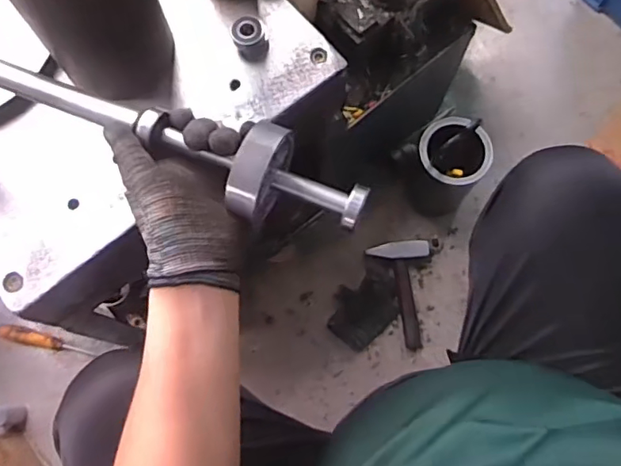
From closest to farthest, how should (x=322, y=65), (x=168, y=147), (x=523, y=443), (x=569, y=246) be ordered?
(x=523, y=443) → (x=168, y=147) → (x=569, y=246) → (x=322, y=65)

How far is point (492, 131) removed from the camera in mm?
1118

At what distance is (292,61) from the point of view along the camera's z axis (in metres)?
0.637

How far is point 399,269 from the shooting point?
1009mm

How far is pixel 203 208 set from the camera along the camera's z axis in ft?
1.348

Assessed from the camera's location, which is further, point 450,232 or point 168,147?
point 450,232

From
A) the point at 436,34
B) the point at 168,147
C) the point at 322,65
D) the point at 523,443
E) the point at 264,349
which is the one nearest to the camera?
the point at 523,443

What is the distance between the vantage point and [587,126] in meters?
1.122

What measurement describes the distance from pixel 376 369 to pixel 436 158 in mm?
383

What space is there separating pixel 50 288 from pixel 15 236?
0.232 ft

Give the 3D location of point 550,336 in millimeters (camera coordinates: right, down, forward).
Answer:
(247, 107, 567)

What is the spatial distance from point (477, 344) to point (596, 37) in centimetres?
88.1

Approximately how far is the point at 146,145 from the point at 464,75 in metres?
0.875

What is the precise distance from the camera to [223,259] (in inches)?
16.06

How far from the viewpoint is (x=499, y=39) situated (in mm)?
1144

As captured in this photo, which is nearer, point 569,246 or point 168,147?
point 168,147

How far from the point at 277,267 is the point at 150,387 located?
0.594 m

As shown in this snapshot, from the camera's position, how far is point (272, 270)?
3.310 ft

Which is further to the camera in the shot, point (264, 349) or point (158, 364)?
point (264, 349)

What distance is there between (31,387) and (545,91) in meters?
1.157

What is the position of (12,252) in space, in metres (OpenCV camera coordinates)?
(-0.318, 0.021, 0.569)

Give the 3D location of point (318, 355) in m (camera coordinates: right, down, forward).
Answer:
(0.013, 0.220, 0.974)

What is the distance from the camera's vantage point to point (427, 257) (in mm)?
1009
